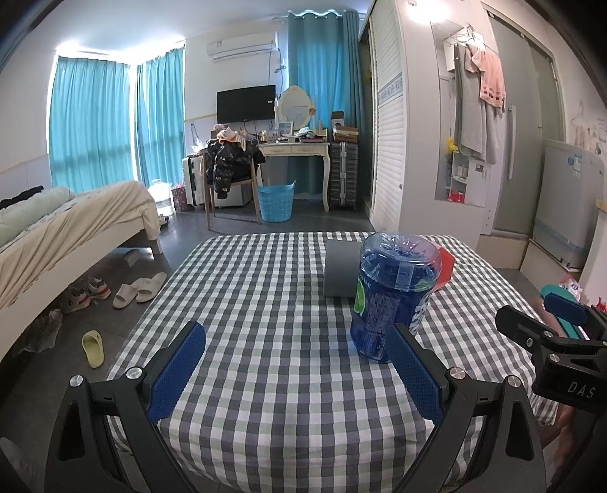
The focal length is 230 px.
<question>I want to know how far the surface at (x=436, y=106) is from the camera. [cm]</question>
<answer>Approx. 86.5 centimeters</answer>
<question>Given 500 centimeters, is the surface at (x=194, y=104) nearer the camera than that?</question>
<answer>Yep</answer>
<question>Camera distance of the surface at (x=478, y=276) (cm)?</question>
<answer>Approx. 31.9 centimeters</answer>
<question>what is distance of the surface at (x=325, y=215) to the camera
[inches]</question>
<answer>Approx. 88.3 inches</answer>
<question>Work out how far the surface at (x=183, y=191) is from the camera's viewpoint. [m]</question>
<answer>Approx. 2.554 meters</answer>
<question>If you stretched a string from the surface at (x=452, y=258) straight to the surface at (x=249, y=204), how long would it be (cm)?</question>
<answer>Approx. 252.7 centimeters</answer>
